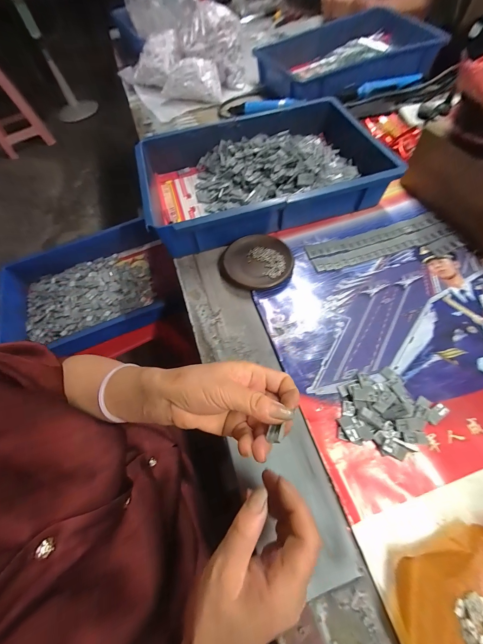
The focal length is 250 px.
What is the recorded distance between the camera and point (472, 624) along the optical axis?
0.22 metres

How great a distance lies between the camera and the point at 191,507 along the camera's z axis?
0.37 metres

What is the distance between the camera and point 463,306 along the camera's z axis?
367 mm

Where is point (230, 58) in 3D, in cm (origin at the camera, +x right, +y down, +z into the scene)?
(-3.2, -74.8, 70.8)

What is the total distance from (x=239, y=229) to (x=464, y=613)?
49.7 centimetres

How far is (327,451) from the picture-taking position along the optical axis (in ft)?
0.94

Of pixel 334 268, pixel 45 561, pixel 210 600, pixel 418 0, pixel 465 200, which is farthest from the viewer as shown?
pixel 418 0

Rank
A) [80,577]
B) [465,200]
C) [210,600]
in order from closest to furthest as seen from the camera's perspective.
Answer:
[210,600], [80,577], [465,200]

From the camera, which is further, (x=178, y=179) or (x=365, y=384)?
(x=178, y=179)

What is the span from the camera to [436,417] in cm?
29.9

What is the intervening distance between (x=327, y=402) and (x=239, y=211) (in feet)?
0.98

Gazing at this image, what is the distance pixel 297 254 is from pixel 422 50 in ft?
2.31

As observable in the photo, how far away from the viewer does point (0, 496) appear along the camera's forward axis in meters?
0.19

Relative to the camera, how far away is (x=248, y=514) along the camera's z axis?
187 millimetres

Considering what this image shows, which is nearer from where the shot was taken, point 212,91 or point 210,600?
point 210,600

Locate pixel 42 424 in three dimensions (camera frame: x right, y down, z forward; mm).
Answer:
(-187, 96, 238)

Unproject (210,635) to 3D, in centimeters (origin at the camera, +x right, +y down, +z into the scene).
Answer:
(-2.0, 20.5, 16.6)

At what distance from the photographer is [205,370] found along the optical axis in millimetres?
229

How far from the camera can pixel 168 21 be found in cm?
90.5

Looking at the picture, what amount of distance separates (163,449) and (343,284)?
1.207 ft

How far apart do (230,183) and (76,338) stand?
0.45 m

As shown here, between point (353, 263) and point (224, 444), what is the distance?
39.6cm

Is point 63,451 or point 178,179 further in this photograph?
point 178,179
